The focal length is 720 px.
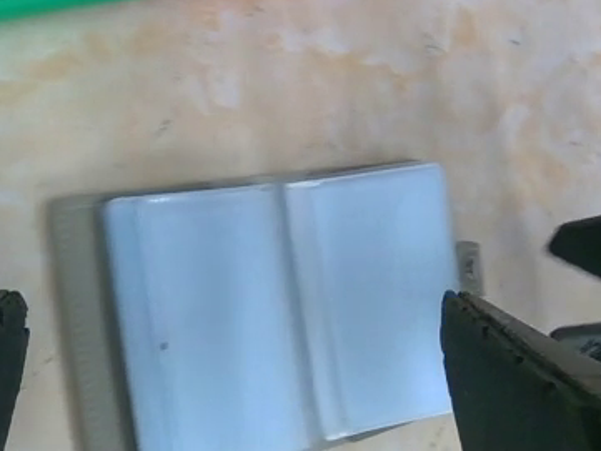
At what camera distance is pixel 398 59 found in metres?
0.315

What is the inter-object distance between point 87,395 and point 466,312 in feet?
0.438

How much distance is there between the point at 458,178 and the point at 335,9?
3.67 inches

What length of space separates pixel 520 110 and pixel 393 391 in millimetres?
161

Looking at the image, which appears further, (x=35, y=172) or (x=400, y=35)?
(x=400, y=35)

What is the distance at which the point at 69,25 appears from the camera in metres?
0.232

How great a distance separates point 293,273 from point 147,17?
10.4cm

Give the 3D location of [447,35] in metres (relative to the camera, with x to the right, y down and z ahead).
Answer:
(0.066, -0.086, 0.334)

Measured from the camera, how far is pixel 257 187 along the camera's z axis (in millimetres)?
254

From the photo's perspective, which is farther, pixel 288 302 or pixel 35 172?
pixel 288 302

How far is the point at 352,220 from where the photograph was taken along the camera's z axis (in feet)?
0.884

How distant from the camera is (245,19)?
272 mm

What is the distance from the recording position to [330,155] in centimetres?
28.9

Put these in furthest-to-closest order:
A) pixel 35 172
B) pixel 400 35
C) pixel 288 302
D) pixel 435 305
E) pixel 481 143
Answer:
1. pixel 481 143
2. pixel 400 35
3. pixel 435 305
4. pixel 288 302
5. pixel 35 172

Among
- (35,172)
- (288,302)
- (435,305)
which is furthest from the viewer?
(435,305)

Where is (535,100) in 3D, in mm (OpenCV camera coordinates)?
(114, -61, 364)

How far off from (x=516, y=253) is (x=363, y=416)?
12.3 cm

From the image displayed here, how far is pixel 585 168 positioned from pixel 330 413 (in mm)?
204

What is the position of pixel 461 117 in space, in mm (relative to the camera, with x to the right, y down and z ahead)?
(72, -49, 334)

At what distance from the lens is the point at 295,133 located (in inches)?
11.02

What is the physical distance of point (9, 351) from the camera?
0.436ft

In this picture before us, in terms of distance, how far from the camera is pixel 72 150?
228mm

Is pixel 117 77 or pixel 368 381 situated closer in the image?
pixel 117 77
